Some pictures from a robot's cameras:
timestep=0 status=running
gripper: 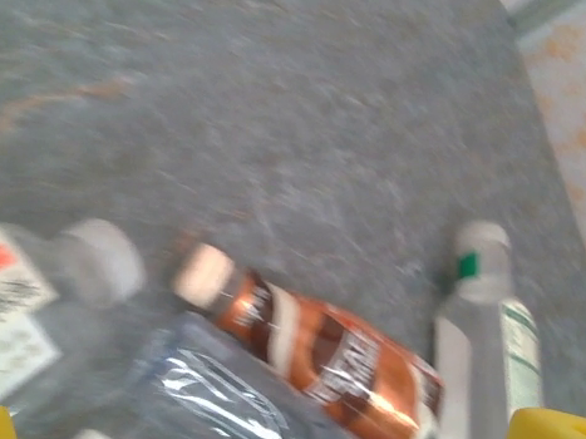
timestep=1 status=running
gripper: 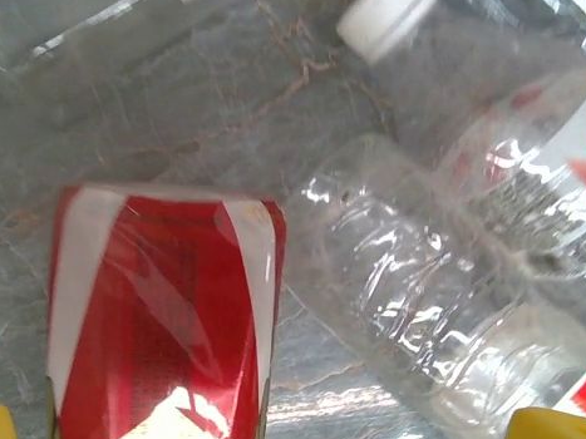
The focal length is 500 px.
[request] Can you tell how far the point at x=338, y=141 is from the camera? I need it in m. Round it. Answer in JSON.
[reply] {"answer_m": 0.21}
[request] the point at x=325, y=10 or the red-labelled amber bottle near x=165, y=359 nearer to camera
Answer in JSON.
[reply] {"answer": "red-labelled amber bottle near x=165, y=359"}
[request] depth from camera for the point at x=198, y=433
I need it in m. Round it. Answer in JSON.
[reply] {"answer_m": 0.13}
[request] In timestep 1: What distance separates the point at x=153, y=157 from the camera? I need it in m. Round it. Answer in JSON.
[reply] {"answer_m": 0.19}
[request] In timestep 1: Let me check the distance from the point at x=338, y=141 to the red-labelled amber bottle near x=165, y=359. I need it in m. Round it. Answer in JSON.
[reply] {"answer_m": 0.12}
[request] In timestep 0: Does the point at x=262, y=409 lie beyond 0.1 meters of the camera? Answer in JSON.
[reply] {"answer": true}
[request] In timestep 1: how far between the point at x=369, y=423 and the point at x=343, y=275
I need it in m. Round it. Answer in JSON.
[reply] {"answer_m": 0.07}
